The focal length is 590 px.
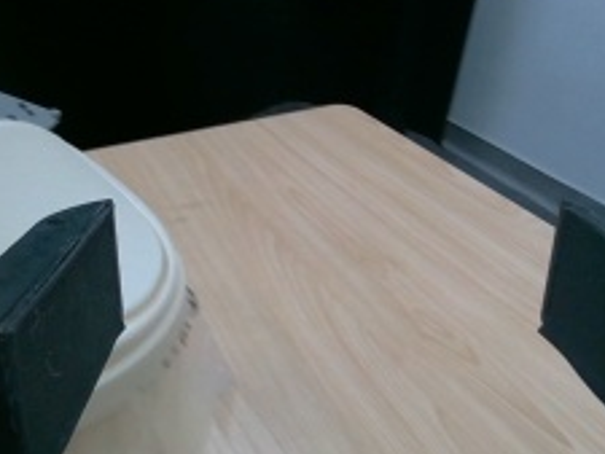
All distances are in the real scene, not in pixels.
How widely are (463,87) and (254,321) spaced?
1.602 meters

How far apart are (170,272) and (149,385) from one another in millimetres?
44

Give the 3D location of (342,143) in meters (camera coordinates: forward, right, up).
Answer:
(0.670, 0.046, 0.096)

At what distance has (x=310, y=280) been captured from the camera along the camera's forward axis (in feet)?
1.515

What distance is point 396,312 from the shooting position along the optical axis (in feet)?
1.429

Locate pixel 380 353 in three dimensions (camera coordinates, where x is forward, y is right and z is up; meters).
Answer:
(0.401, 0.052, -0.085)

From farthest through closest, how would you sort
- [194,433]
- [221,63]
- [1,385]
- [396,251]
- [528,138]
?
[528,138] > [221,63] > [396,251] > [194,433] > [1,385]

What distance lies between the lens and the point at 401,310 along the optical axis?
43.8cm

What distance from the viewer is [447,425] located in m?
0.355

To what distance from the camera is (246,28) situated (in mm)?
1270

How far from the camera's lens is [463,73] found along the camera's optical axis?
1.822m

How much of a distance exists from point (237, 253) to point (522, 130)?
1445 millimetres

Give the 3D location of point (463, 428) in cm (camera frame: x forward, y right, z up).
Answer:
(35.4, 9.5, -11.9)

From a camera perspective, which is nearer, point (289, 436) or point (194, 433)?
point (194, 433)

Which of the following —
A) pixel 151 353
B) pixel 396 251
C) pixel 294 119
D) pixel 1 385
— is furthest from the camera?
pixel 294 119

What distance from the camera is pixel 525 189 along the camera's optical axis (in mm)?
1730

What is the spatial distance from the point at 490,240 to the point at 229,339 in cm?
25.3

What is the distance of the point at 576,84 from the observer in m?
1.542

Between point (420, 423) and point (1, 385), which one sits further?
point (420, 423)

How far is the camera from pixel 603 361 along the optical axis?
0.085 metres

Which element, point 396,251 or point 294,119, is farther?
point 294,119

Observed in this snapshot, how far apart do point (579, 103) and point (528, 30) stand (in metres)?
0.246

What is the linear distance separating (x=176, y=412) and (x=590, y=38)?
5.125ft
